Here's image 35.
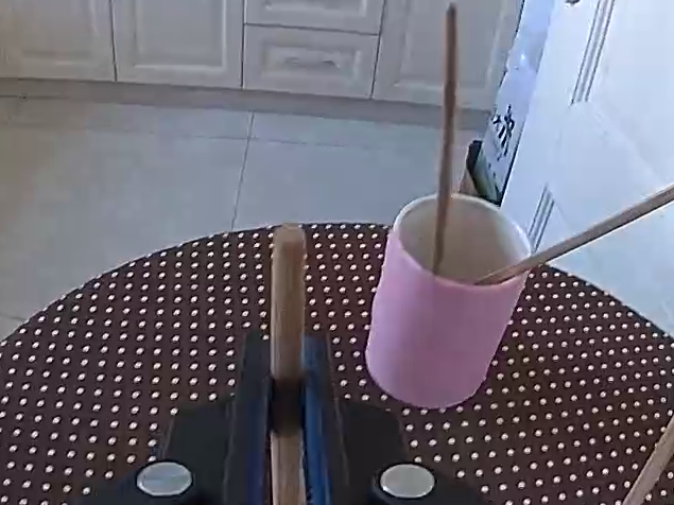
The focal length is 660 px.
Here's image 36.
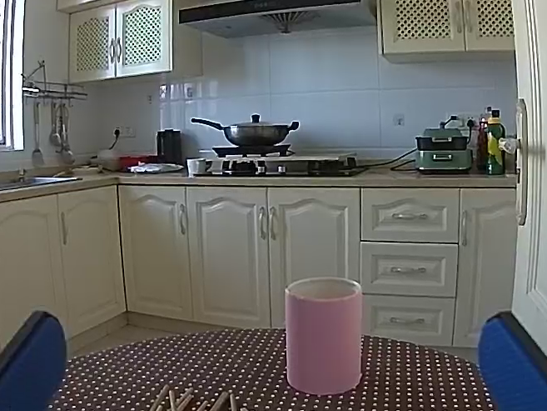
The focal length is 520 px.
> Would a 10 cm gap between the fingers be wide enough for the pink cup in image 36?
Yes.
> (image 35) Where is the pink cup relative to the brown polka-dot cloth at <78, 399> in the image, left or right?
Right.
